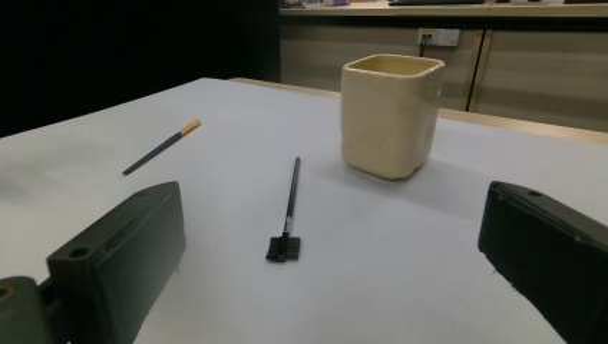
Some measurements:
Input: To guide a person at the camera from the black brush at (x=284, y=250) to the cup at (x=392, y=82), do I say go right or left?
Output: Right
Input: If I want a cropped picture showing the cup at (x=392, y=82) without the black brush at (x=284, y=250), should I cut from the right or left side?
Output: Left
